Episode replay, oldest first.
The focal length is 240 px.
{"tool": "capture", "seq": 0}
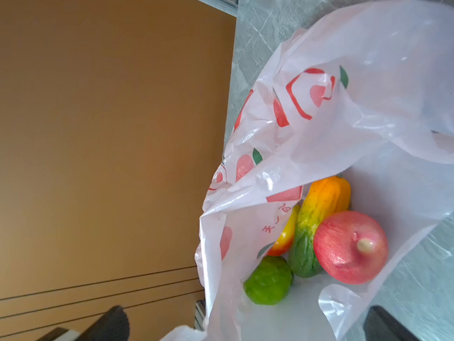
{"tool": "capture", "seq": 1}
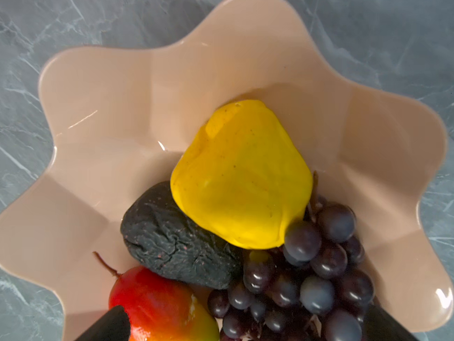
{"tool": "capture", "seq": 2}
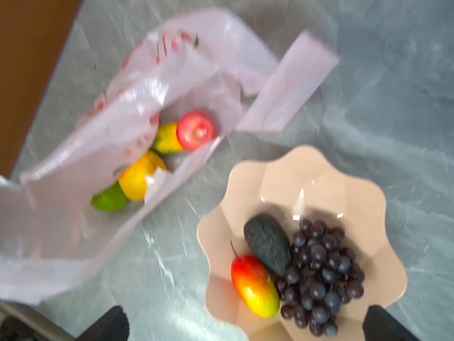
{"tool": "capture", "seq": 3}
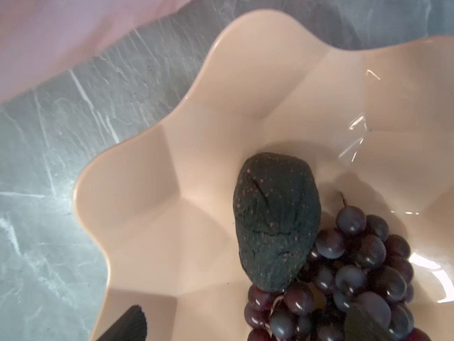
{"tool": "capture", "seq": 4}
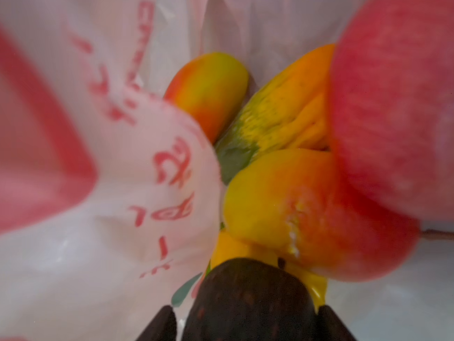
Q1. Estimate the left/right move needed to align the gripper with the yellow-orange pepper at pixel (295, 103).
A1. right: 2.3 cm

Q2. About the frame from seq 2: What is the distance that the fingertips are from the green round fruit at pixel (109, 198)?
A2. ~36.9 cm

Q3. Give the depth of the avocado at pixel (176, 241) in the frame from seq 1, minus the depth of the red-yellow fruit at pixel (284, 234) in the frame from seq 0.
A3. -15.5 cm

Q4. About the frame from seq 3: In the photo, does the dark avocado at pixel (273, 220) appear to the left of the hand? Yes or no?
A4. no

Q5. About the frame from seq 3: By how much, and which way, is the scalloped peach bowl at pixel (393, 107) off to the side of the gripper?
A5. right: 8.2 cm

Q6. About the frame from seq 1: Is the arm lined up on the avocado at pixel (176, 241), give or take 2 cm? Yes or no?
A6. no

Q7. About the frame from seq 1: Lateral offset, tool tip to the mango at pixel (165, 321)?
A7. left: 5.0 cm

